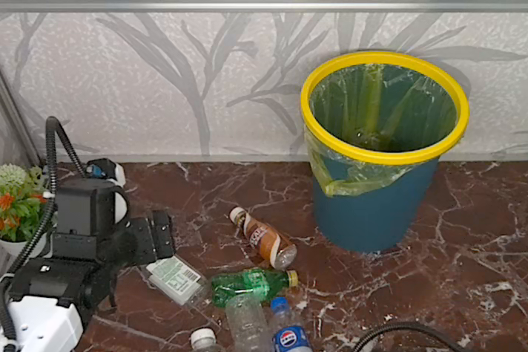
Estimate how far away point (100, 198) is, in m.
0.612
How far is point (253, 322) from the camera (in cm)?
92.4
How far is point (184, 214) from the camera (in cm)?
114.2
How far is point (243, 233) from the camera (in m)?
1.078
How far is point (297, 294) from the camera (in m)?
1.019
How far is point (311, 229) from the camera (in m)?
1.124
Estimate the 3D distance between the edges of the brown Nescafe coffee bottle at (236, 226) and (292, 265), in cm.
13.8
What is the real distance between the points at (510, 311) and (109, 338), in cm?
72.5
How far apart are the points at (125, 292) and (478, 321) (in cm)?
65.0
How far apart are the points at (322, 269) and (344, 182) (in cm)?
21.8
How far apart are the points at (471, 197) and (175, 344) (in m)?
0.689
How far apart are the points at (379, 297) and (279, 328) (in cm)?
21.5
